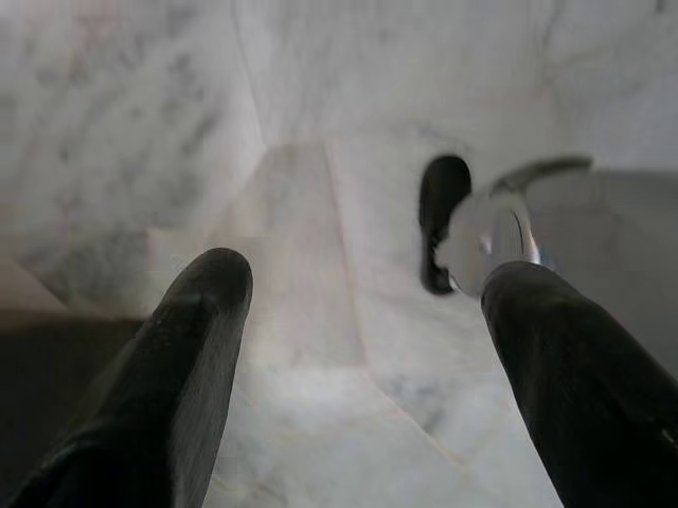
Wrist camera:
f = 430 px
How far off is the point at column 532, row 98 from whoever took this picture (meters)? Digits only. 0.577
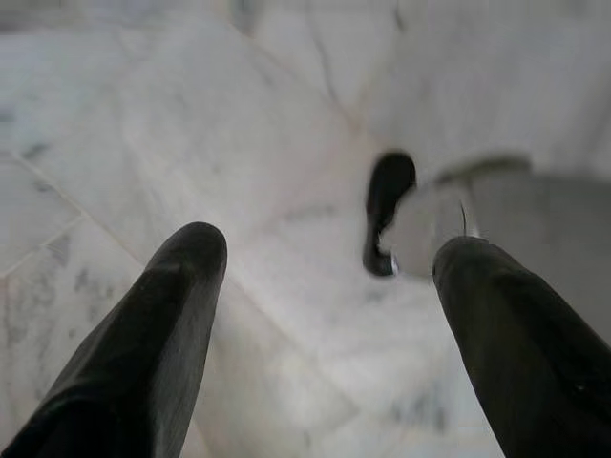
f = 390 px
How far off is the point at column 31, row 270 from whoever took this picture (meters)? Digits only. 0.634
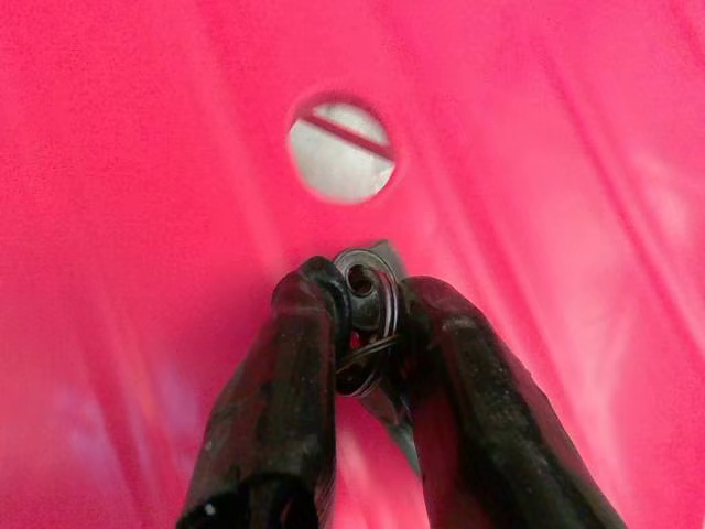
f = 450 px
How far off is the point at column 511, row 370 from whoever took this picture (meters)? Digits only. 0.063
